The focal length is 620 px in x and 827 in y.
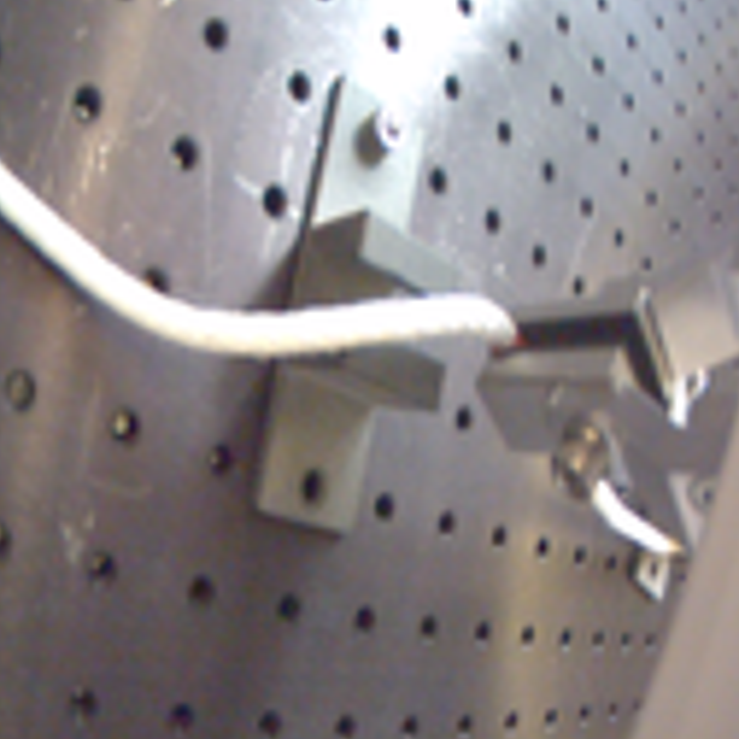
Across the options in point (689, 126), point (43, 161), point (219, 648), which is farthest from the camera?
point (689, 126)

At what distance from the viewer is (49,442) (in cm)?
11.7

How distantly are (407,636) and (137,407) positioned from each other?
9.3cm

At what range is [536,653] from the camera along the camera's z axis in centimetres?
20.9

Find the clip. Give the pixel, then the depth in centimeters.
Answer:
[331,390], 15.2 centimeters

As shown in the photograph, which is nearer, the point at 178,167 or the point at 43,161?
the point at 43,161

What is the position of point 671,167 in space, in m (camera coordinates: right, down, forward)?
(0.143, -0.072, 0.262)

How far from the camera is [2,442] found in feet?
0.363

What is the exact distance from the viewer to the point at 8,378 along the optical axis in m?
0.113

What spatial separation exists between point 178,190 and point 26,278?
0.122 ft

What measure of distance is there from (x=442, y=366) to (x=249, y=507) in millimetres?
52

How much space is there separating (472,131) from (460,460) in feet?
0.250

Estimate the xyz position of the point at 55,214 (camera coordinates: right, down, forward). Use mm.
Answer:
(-65, -24, 116)

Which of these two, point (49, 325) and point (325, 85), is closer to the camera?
point (49, 325)

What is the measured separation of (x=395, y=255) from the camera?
0.134 m

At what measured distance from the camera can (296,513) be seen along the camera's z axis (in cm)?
14.7

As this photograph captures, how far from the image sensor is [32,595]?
0.374ft

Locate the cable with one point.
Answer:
[114, 272]

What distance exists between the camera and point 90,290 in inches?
4.52
